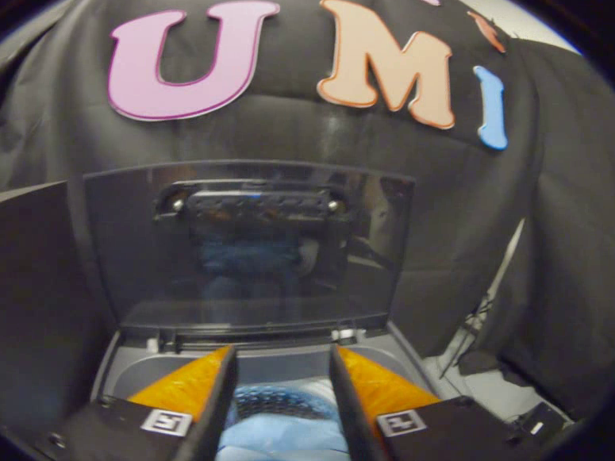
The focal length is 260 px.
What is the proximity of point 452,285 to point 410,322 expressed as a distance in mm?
187

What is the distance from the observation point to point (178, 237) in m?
0.231

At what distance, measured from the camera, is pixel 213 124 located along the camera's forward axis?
376 mm

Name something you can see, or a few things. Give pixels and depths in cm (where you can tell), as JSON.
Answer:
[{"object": "tinted lid", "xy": [246, 248], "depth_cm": 25.3}, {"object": "washing machine", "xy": [254, 363], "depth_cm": 26.5}, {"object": "drum", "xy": [278, 401]}, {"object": "light blue garment", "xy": [286, 451]}]

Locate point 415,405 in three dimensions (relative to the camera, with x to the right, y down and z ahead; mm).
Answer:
(41, 72, 68)

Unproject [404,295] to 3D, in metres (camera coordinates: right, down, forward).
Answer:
(0.264, 0.196, 0.649)

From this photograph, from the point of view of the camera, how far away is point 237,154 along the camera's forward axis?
1.337 ft

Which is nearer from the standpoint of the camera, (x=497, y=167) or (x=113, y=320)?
(x=113, y=320)

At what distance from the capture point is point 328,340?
1.001 feet

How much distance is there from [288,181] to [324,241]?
0.081 meters

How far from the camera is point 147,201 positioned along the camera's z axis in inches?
8.33

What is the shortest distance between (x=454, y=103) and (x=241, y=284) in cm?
60.1

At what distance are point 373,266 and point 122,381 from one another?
33.2 centimetres

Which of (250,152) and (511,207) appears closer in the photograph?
(250,152)

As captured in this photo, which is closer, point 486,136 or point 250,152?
point 250,152

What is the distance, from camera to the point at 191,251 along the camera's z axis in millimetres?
240

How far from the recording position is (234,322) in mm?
281

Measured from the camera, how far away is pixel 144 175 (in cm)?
20.3
